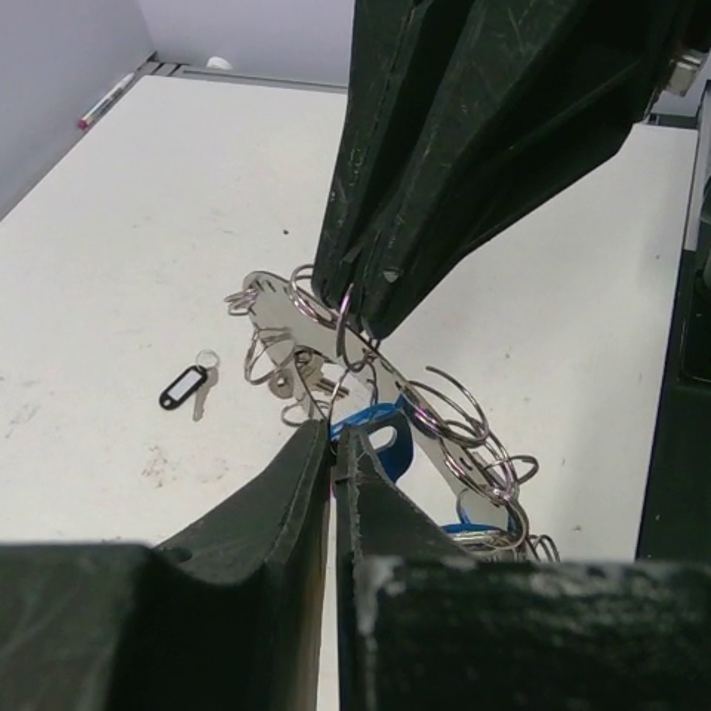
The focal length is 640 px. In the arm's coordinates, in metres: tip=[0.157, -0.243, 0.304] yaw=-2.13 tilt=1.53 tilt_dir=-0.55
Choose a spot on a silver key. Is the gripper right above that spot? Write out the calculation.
Silver key: at (206, 359)
Where the gripper would land: (403, 686)
Offset right in the image ≈ -0.164 m
Offset up in the image ≈ 0.260 m
Image right, in the arm's axes = (cos(yaw), sin(yaw)) = (cos(-2.13), sin(-2.13)) = (-0.531, -0.848)
Image up, in the arm's axes = (-sin(yaw), cos(yaw)) = (0.848, -0.531)
Move = offset right × image right + offset up × image up = -0.164 × (-0.531, -0.848) + 0.260 × (0.848, -0.531) = (0.308, 0.001) m
New position = tip + move = (0.157, -0.243) + (0.308, 0.001) = (0.465, -0.242) m
Length of the move = √(0.308² + 0.001²) = 0.308 m
Lined up (within 0.02 m)? 0.308 ≥ 0.02, so no
